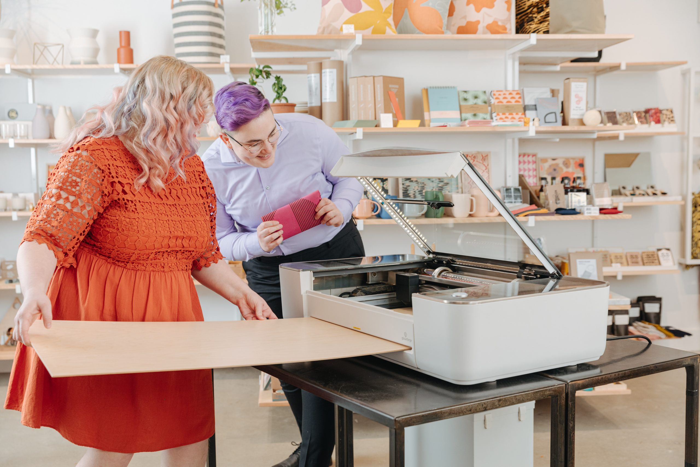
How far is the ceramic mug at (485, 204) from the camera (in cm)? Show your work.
Edge pixels: (477, 187), (477, 217)
Real size ≈ 14.6 cm
Apparent size = 217 - 187 = 30 px
Focal length ≈ 570 px
Distance from the camera = focal length · real size / apparent size = 570 · 14.6 / 30 = 277.4 cm
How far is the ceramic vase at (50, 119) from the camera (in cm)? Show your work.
Edge pixels: (48, 104), (53, 138)
Real size ≈ 21.1 cm
Apparent size = √((53 - 48)² + (138 - 104)²) = 34 px
Distance from the camera = focal length · real size / apparent size = 570 · 21.1 / 34 = 353.7 cm
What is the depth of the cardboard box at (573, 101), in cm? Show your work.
Edge pixels: (575, 77), (574, 125)
Real size ≈ 28.4 cm
Apparent size = √((575 - 574)² + (125 - 77)²) = 48 px
Distance from the camera = focal length · real size / apparent size = 570 · 28.4 / 48 = 337.2 cm
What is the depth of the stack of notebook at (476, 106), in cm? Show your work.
Edge pixels: (474, 90), (474, 125)
Real size ≈ 20.6 cm
Apparent size = 125 - 90 = 35 px
Distance from the camera = focal length · real size / apparent size = 570 · 20.6 / 35 = 335.5 cm
